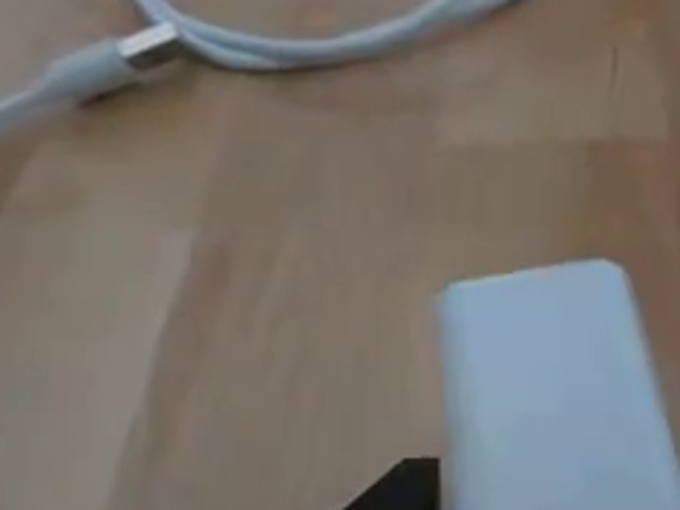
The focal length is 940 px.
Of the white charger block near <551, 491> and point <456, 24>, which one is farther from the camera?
point <456, 24>

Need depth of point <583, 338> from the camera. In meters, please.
around 0.095 meters

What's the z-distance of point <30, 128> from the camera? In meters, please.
around 0.213 meters

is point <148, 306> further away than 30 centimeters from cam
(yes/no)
no

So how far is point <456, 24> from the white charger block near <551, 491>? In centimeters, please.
around 14.0 centimeters

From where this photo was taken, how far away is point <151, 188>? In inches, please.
around 7.4 inches

